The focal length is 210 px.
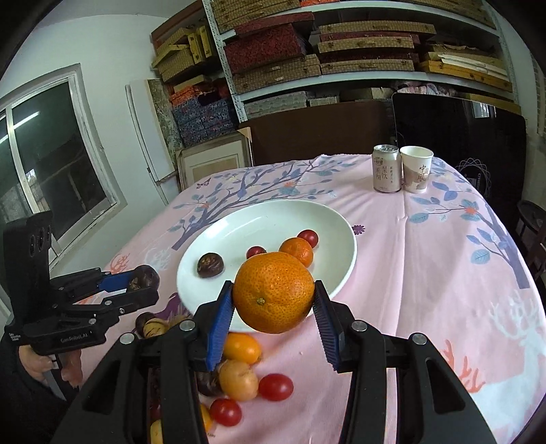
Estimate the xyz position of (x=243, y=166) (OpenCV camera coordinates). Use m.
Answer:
(-0.194, -0.423, 1.281)

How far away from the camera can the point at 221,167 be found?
133.7 cm

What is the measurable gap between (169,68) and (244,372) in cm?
184.4

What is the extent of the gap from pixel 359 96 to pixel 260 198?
3.231 feet

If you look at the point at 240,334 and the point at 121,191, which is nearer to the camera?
the point at 240,334

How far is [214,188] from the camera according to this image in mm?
649

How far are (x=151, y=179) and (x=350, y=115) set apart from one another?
139.3 cm

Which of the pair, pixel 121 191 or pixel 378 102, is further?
pixel 121 191

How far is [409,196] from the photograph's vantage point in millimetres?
353

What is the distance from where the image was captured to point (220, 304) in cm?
9.1

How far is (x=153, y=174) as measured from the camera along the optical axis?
133.4 centimetres

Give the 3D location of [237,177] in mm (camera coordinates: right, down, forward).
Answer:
(-120, -180, 657)

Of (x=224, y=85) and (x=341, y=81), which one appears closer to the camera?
(x=341, y=81)

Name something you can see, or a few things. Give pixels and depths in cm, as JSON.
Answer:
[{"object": "plate", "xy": [239, 225], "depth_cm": 38.2}, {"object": "orange mandarin", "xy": [273, 296], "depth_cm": 9.8}]

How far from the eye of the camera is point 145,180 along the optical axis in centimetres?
128.4

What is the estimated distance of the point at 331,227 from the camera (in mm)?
308

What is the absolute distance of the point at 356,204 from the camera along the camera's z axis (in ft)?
1.254

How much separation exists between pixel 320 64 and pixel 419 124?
24.38 inches
